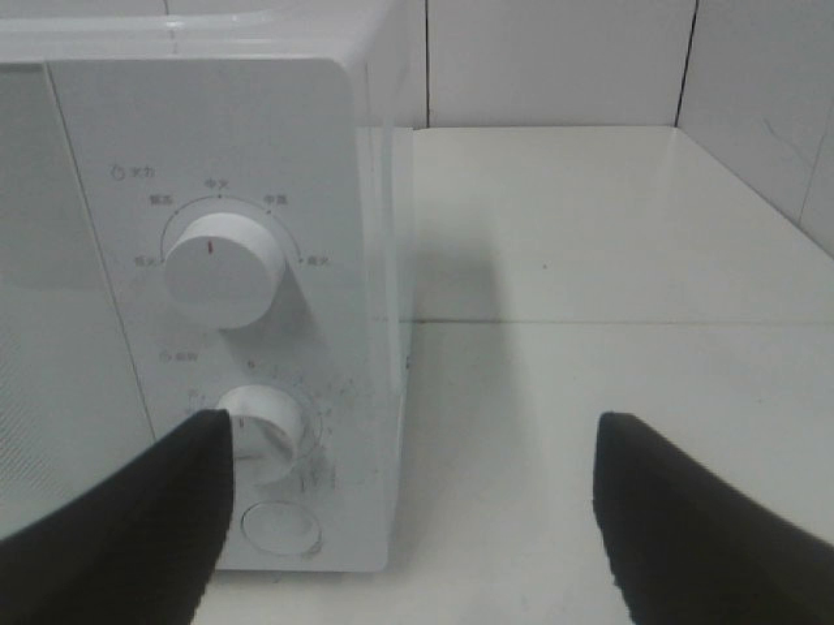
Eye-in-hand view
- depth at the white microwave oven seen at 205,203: 218 mm
